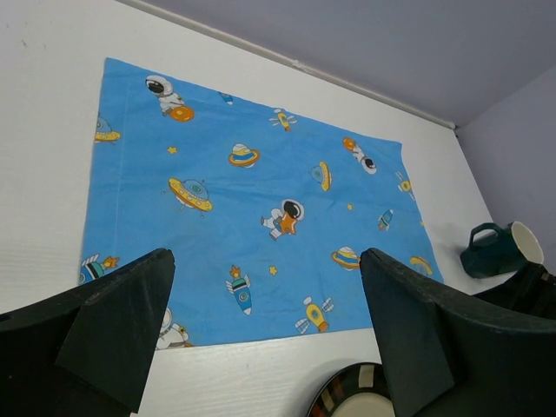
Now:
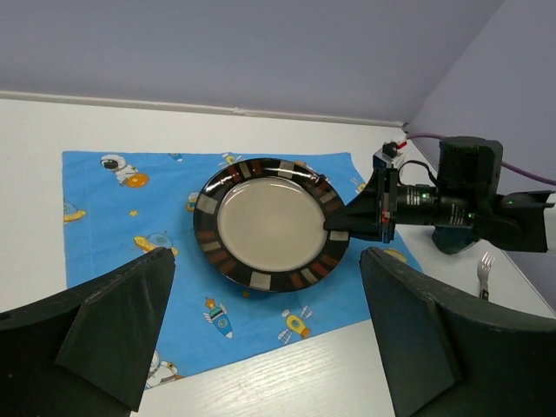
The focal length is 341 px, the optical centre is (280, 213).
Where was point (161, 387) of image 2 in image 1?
[169, 351]
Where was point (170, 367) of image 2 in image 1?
[181, 332]
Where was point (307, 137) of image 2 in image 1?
[362, 115]
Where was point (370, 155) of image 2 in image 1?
[418, 151]
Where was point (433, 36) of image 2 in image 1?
[529, 40]
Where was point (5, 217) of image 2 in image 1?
[31, 117]
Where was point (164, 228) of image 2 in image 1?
[202, 176]
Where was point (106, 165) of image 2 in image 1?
[151, 87]
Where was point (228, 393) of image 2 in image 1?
[235, 373]
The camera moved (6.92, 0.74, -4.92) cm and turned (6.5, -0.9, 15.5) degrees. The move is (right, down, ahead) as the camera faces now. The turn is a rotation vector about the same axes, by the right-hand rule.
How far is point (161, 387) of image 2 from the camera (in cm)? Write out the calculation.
In image 1: (169, 351)
Lens distortion: small
Corrected for the turn = (169, 351) rotated by (-6.5, 0.9, -15.5) degrees = (217, 423)
Parallax in x = 217 - 161 = 56 px
Pixels from centre = 217 - 280 = -63 px
Depth = (focal length · move right - pixels from centre · move ahead) / parallax = (341 · 6.92 - (-63) · (-4.92)) / 56 = (2359.72 - 309.96) / 56 = 2049.76 / 56 = 36.6 cm
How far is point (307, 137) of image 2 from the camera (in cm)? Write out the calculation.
In image 1: (362, 115)
Lens distortion: small
Corrected for the turn = (362, 115) rotated by (-6.5, 0.9, -15.5) degrees = (342, 137)
Parallax in x = 342 - 307 = 35 px
Pixels from centre = 342 - 280 = 62 px
Depth = (focal length · move right - pixels from centre · move ahead) / parallax = (341 · 6.92 - 62 · (-4.92)) / 35 = (2359.72 - (-305.04)) / 35 = 2664.76 / 35 = 76.1 cm
